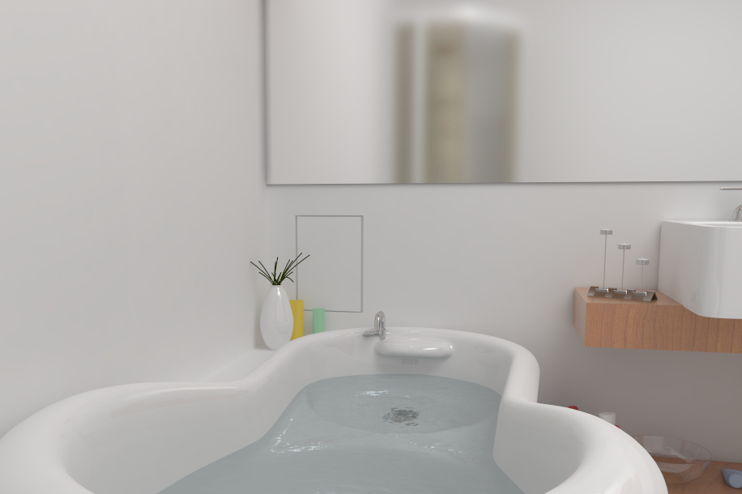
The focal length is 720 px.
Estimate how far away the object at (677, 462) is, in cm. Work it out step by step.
Endpoints: (635, 439), (709, 452)
Real span ≈ 22.3 cm
Apparent span = √((709 - 635)² + (452 - 439)²) = 75 px
Depth = focal length × real span / apparent span = 720 × 22.3 / 75 = 214.1 cm
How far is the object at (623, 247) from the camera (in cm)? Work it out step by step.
Endpoints: (608, 229), (608, 298)
Real span ≈ 19.7 cm
Apparent span = 298 - 229 = 69 px
Depth = focal length × real span / apparent span = 720 × 19.7 / 69 = 205.6 cm
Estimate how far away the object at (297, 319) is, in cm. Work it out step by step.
Endpoints: (296, 299), (298, 338)
Real span ≈ 13.5 cm
Apparent span = √((298 - 296)² + (338 - 299)²) = 39 px
Depth = focal length × real span / apparent span = 720 × 13.5 / 39 = 249.2 cm
